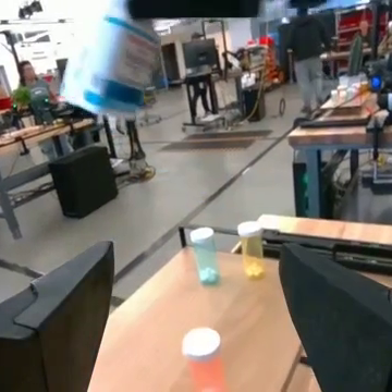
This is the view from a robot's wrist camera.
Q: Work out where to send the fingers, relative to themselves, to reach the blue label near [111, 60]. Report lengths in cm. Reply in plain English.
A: I'd say 4.6 cm left, 6.1 cm up and 12.2 cm forward.
